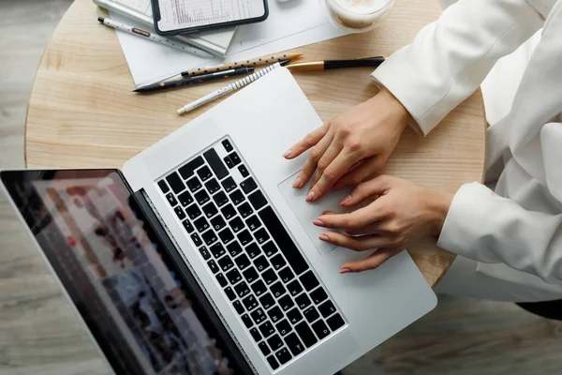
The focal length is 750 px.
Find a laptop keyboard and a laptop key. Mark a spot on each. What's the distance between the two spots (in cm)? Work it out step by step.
Laptop keyboard: at (251, 253), depth ≈ 90.5 cm
Laptop key: at (283, 240), depth ≈ 90.0 cm
Difference across the image ≈ 4.2 cm
Depth difference = 90.5 - 90.0 = 0.5 cm
Straight-line distance = √(difference across the image² + depth difference²) = √(4.2² + 0.5²) = 4.2 cm
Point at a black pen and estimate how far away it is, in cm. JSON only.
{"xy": [195, 80], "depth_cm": 93.6}
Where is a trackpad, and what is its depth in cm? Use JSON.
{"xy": [313, 209], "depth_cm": 90.3}
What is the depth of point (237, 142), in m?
0.908
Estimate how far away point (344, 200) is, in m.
0.897
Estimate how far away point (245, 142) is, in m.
0.907
